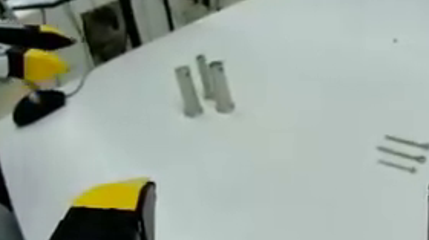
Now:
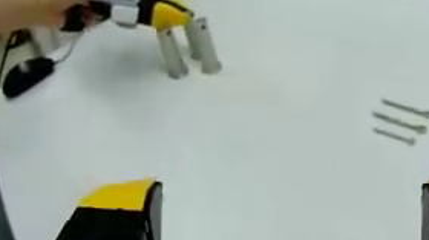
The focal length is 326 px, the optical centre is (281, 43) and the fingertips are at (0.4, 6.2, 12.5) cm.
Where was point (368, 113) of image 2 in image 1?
[372, 148]
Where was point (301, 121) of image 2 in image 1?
[311, 155]
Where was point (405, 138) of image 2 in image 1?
[406, 167]
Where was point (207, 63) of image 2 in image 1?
[221, 103]
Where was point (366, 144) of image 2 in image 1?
[370, 175]
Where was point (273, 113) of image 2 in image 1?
[285, 149]
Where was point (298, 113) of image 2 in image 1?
[308, 149]
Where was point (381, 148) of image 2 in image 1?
[384, 178]
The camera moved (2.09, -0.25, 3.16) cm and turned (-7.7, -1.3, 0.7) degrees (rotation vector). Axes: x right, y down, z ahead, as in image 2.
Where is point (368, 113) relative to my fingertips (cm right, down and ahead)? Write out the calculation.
In image 1: (372, 148)
Lens distortion: too large to triangulate
Depth ≈ 28.4 cm
Right of the camera ≈ 7.9 cm
Down from the camera ≈ 6.4 cm
Offset = (right, down, depth) - fingertips = (7.9, 6.4, 28.4) - (0.4, 6.2, 12.5) = (7.5, 0.2, 15.9) cm
Between the fingers? no
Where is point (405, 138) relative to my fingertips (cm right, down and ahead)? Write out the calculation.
In image 1: (406, 167)
Lens distortion: too large to triangulate
Depth ≈ 25.1 cm
Right of the camera ≈ 10.3 cm
Down from the camera ≈ 7.9 cm
Offset = (right, down, depth) - fingertips = (10.3, 7.9, 25.1) - (0.4, 6.2, 12.5) = (9.9, 1.7, 12.6) cm
Between the fingers? no
